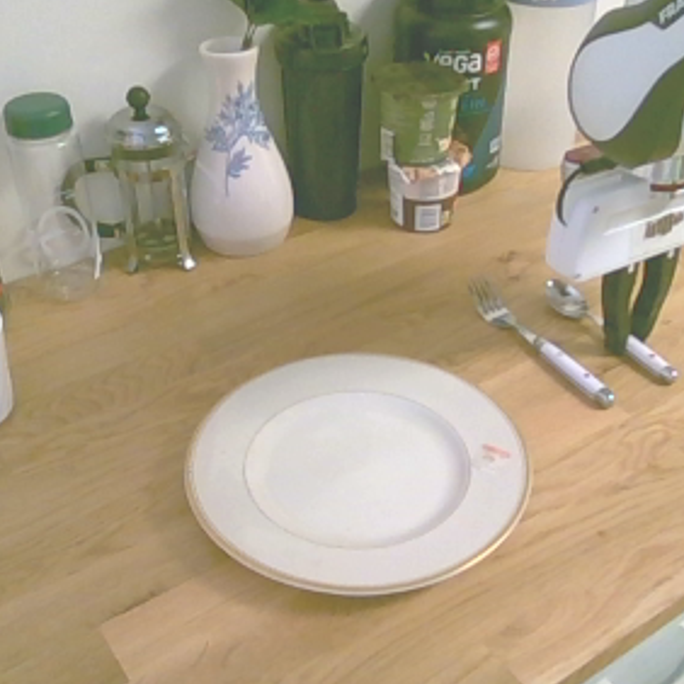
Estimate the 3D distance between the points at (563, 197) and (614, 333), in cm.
16.4
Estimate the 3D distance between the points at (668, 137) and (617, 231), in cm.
16.8
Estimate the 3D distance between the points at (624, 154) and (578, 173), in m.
0.116
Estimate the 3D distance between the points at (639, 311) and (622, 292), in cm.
6.3
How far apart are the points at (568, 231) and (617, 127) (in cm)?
14.9
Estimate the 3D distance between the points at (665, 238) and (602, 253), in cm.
7.0
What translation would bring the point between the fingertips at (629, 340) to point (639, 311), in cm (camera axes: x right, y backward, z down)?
0.8, 0.3, -2.6
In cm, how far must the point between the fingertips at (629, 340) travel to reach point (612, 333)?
3.0
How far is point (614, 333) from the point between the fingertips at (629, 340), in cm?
3.2
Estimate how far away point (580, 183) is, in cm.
72.2
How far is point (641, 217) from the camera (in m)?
0.757
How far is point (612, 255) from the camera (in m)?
0.757
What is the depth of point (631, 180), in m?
0.733
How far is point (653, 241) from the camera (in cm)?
77.4
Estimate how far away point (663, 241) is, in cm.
78.0
